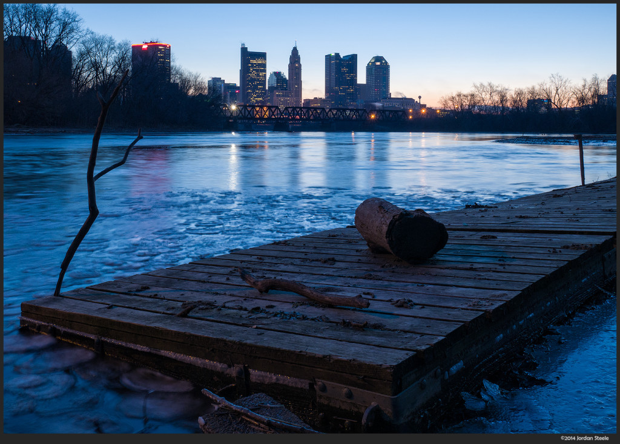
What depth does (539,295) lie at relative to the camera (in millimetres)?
4719

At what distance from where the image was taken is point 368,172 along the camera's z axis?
75.7 ft

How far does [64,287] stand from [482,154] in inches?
1427

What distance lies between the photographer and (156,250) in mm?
8156

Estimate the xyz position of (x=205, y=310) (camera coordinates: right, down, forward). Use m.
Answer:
(-0.82, 0.69, 4.25)

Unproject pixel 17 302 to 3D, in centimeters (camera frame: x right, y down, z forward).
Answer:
(-311, 86, 574)

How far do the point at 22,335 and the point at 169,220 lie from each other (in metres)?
6.10

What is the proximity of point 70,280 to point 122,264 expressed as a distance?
85 cm

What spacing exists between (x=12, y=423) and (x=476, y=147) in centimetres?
5279

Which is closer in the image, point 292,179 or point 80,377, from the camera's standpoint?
point 80,377

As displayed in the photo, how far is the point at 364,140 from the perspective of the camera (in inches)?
3076

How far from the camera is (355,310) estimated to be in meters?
4.05

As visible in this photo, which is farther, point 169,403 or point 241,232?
point 241,232

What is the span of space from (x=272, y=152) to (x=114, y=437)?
37.8 meters

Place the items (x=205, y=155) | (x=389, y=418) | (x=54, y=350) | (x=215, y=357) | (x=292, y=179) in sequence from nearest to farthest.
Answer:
(x=389, y=418) → (x=215, y=357) → (x=54, y=350) → (x=292, y=179) → (x=205, y=155)

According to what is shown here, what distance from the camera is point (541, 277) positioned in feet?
15.4

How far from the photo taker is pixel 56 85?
3017 inches

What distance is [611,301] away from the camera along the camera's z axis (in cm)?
614

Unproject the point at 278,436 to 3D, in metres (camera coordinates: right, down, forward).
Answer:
(-0.17, 1.17, 2.95)

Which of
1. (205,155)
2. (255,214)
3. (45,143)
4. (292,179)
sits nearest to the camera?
(255,214)

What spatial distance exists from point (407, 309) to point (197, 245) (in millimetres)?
5119

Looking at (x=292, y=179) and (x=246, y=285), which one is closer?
(x=246, y=285)

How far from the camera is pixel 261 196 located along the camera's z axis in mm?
14977
